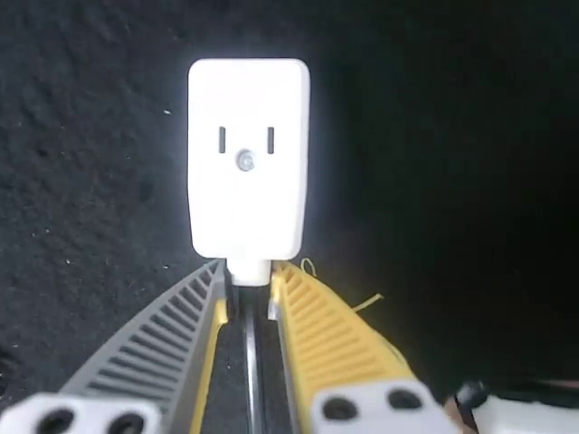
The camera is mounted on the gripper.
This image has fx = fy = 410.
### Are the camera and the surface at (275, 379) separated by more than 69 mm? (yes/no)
Yes

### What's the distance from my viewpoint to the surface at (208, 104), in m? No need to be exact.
0.11 m

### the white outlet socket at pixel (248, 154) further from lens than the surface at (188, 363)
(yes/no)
Yes

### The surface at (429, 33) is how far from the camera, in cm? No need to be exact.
12 cm

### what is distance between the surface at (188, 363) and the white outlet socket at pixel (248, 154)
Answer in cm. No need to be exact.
5 cm

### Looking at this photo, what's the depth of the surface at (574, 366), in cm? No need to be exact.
14 cm

